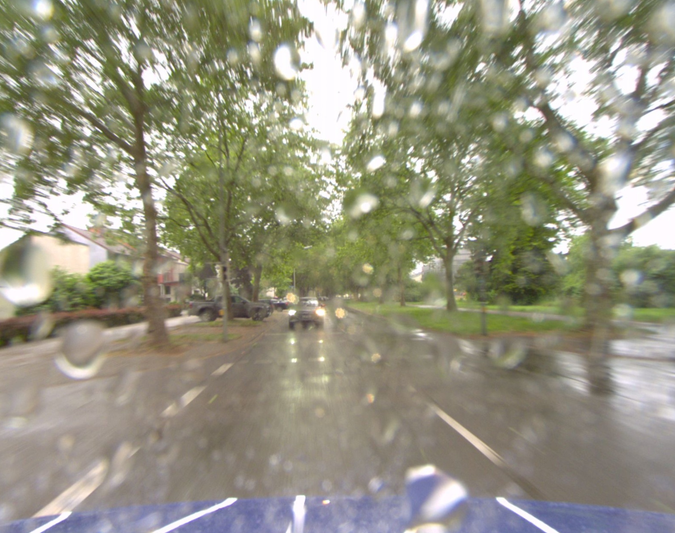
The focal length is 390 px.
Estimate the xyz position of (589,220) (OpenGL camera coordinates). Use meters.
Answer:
(7.91, 1.38, -13.50)

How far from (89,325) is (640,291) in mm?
37190

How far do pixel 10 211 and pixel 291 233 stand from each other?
20897 millimetres

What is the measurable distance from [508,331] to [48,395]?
15052 mm

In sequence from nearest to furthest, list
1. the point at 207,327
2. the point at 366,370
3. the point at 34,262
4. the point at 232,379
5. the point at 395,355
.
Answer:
1. the point at 232,379
2. the point at 366,370
3. the point at 395,355
4. the point at 207,327
5. the point at 34,262

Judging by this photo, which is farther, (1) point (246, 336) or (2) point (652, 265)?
(2) point (652, 265)

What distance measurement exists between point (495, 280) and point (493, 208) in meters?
26.6

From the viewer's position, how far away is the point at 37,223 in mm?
12603

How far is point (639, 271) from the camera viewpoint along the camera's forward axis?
3228cm

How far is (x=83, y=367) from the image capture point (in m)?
9.62

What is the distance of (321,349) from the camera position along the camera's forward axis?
12873 millimetres

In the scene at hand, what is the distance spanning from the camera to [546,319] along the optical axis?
2187cm

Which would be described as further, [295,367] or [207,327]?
[207,327]

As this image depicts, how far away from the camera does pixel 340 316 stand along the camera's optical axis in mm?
34679

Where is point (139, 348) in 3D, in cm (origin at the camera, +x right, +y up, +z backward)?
(-631, -259, -1162)

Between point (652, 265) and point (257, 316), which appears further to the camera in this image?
point (652, 265)

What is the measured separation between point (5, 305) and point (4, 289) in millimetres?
957

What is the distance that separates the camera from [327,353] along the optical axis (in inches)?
467

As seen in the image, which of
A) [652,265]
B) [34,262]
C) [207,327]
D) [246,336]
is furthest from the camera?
[652,265]

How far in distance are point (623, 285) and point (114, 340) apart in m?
36.0

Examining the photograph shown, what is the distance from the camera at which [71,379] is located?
8.45 m

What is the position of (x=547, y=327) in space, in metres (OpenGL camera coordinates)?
(8.22, -2.50, -16.25)

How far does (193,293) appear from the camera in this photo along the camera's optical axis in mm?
46429
